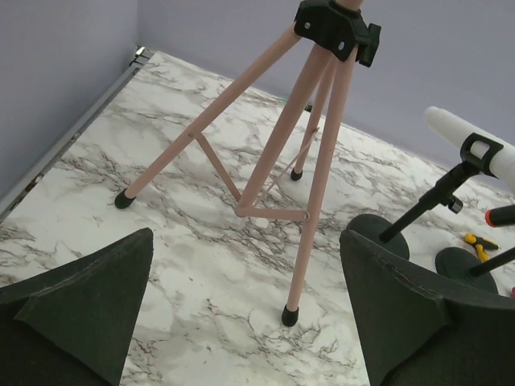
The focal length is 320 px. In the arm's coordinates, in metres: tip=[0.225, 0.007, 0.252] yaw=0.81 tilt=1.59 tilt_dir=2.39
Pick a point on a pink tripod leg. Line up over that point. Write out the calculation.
Pink tripod leg: pixel (288, 38)
Where the gripper would land: (176, 362)
Gap right in the image: about 0.022 m
Gap up in the image: about 0.177 m
Image right, in the arm's axes = (cos(yaw), sin(yaw)) = (cos(0.81), sin(0.81)) = (0.689, 0.724)
Image up, in the arm's axes = (-sin(yaw), cos(yaw)) = (-0.724, 0.689)
Move = gap right * image right + gap up * image up = 0.022 * (0.689, 0.724) + 0.177 * (-0.724, 0.689) = (-0.113, 0.138) m
Goal = tip + move = (0.225, 0.007) + (-0.113, 0.138) = (0.112, 0.145) m
Length of the move = sqrt((-0.113)^2 + 0.138^2) = 0.178 m
Lined up before the move (within 0.02 m)? 0.178 >= 0.02, so no
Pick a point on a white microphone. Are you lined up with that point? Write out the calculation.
White microphone: pixel (455, 129)
Where the gripper would land: (176, 362)
Gap right in the image: about 0.275 m
Gap up in the image: about 0.239 m
Image right, in the arm's axes = (cos(yaw), sin(yaw)) = (cos(0.81), sin(0.81)) = (0.689, 0.724)
Image up, in the arm's axes = (-sin(yaw), cos(yaw)) = (-0.724, 0.689)
Move = gap right * image right + gap up * image up = 0.275 * (0.689, 0.724) + 0.239 * (-0.724, 0.689) = (0.016, 0.364) m
Goal = tip + move = (0.225, 0.007) + (0.016, 0.364) = (0.241, 0.371) m
Length of the move = sqrt(0.016^2 + 0.364^2) = 0.364 m
Lined up (within 0.02 m)? 0.364 >= 0.02, so no
